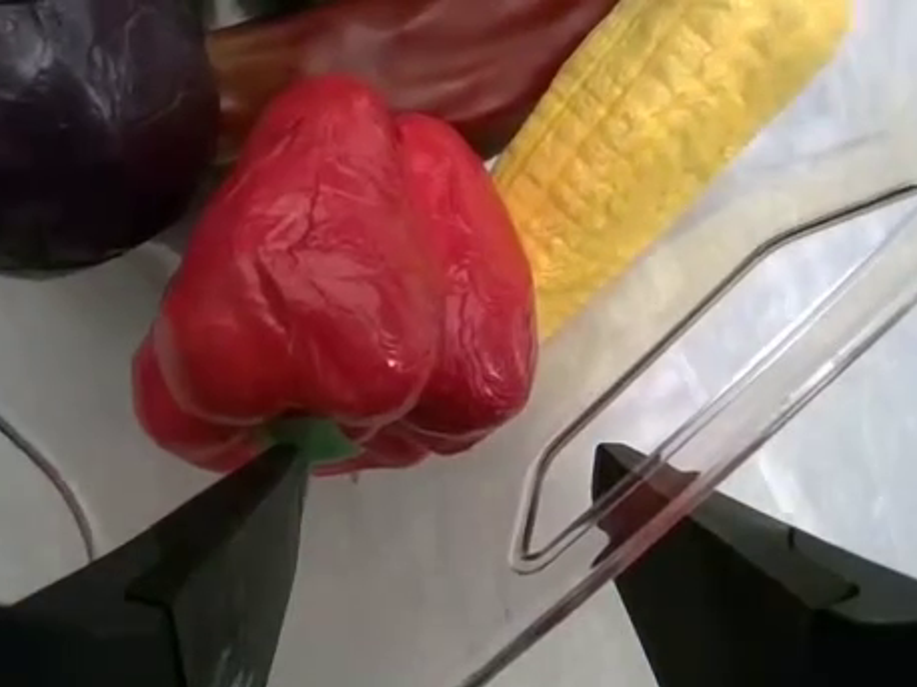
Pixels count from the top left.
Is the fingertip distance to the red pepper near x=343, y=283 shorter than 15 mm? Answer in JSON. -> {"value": false}
